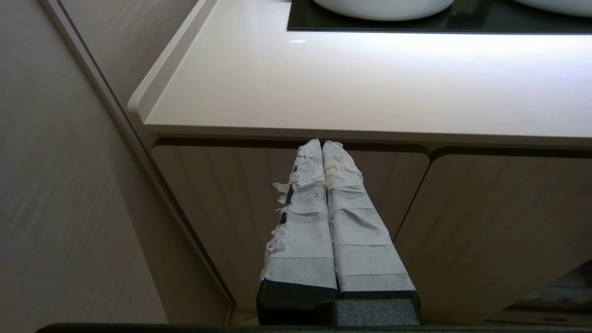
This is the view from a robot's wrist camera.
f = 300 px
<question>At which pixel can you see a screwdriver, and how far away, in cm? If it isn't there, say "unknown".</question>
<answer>unknown</answer>
